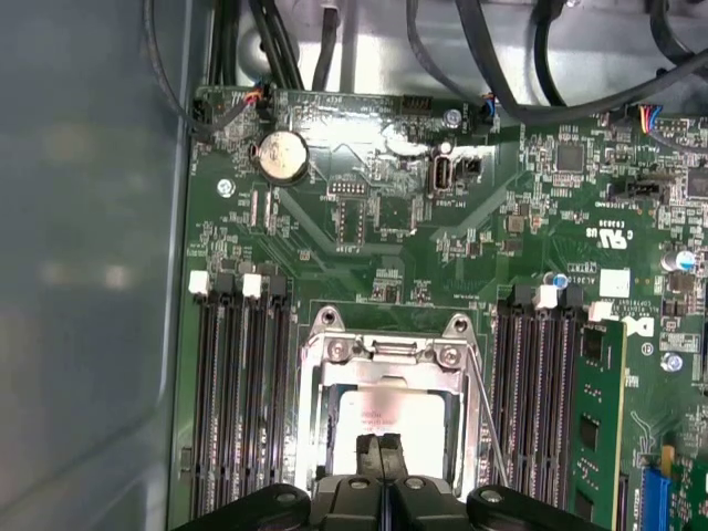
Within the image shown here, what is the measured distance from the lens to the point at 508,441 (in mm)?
185

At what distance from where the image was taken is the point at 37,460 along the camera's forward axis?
0.347 feet

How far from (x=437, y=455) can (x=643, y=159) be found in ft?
0.509

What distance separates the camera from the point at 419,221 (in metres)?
0.188

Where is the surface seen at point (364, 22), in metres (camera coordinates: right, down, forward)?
(0.006, -0.116, 0.203)

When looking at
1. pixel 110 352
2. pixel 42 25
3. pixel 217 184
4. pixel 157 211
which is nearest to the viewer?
pixel 42 25

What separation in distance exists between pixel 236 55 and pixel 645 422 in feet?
0.811

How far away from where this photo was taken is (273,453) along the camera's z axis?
7.23 inches

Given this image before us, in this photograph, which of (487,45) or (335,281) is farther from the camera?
(335,281)

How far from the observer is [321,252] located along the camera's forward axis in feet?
0.614

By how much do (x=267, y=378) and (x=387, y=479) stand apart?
81 millimetres

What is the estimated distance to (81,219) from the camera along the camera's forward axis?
118mm

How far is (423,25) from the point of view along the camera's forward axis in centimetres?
20.2

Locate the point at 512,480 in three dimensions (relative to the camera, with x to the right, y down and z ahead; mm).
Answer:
(68, 88, 184)

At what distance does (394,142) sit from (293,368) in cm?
10.6

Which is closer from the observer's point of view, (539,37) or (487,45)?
(487,45)

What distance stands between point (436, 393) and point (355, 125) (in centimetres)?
11.8

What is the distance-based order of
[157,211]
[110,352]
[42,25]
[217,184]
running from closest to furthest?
[42,25], [110,352], [157,211], [217,184]

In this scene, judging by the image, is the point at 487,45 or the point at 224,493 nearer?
the point at 487,45

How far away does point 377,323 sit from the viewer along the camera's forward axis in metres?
0.187

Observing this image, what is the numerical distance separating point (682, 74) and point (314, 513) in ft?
0.684

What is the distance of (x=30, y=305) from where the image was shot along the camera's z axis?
0.330ft

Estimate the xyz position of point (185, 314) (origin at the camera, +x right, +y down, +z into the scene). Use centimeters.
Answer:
(-7.0, 1.8, 18.3)
